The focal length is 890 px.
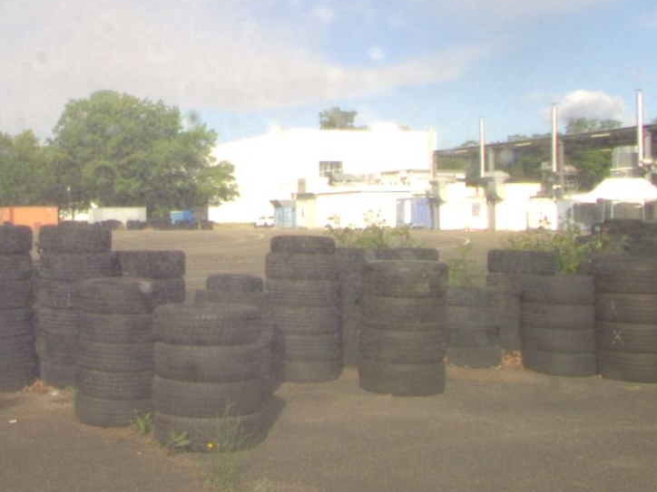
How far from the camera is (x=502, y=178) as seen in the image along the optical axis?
253ft

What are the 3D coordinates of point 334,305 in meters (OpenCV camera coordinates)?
(0.01, 0.49, 7.88)

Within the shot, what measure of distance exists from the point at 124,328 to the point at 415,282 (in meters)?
2.55

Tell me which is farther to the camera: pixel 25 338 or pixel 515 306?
pixel 515 306

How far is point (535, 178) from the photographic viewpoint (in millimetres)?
81053

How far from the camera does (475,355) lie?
30.1 feet

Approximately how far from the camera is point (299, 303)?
7760mm

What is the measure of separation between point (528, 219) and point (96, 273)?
7207 cm

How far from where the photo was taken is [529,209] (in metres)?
77.0

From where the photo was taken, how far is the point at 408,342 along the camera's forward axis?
739 cm

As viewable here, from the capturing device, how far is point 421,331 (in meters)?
7.43

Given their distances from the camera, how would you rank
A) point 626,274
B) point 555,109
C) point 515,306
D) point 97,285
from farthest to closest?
1. point 555,109
2. point 515,306
3. point 626,274
4. point 97,285

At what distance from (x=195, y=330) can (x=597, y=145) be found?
71541mm

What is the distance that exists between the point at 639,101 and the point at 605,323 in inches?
2310

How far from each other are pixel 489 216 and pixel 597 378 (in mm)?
71393

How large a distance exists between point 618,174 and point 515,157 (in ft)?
52.4

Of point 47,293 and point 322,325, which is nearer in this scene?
point 47,293

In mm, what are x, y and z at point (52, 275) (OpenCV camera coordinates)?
(-2226, 245, 6983)

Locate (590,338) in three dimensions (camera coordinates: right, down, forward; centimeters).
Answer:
(229, 80, 898)

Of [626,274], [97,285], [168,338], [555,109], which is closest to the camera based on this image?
[168,338]

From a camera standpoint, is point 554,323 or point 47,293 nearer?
point 47,293

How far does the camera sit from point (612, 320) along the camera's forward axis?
8.90 meters

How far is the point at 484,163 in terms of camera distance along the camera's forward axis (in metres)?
78.6
